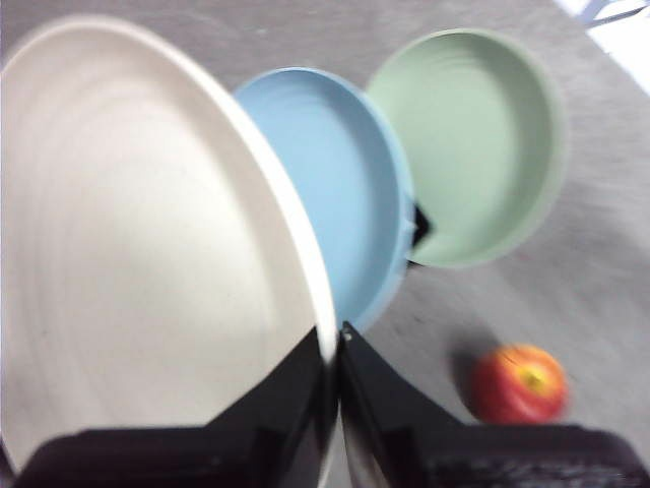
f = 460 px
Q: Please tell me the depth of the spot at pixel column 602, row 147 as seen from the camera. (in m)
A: 0.641 m
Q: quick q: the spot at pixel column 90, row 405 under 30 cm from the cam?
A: yes
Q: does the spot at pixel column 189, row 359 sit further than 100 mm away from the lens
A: yes
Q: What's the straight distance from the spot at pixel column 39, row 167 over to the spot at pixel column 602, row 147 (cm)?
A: 67.8 cm
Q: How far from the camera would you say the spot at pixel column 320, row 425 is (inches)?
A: 4.3 in
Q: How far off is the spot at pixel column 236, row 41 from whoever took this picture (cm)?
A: 55.5 cm
